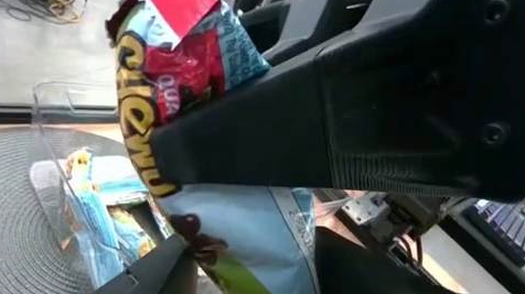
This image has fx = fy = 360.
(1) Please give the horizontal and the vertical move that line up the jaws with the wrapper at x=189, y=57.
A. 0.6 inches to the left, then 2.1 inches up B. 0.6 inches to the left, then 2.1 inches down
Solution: A.
